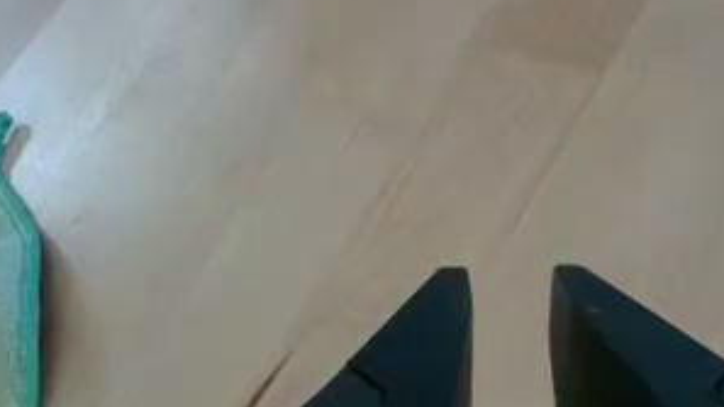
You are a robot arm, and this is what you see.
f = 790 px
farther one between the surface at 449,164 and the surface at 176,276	surface at 176,276
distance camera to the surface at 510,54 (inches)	9
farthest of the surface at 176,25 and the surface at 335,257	surface at 176,25
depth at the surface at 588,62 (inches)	8
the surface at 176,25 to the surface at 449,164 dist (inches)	6
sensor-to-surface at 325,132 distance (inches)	10
